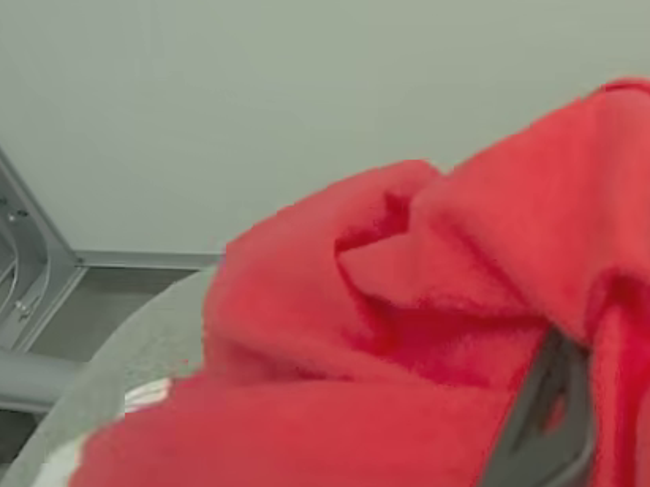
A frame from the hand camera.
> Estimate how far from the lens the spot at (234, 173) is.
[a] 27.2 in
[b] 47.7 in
[a] 27.2 in
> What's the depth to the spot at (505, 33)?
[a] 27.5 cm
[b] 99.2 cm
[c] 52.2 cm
[c] 52.2 cm
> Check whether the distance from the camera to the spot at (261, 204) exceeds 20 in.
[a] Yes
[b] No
[a] Yes
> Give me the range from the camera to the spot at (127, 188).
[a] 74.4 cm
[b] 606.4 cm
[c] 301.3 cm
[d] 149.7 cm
[a] 74.4 cm
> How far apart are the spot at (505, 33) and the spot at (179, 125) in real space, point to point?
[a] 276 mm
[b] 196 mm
[a] 276 mm
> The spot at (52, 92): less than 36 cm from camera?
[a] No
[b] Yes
[a] No
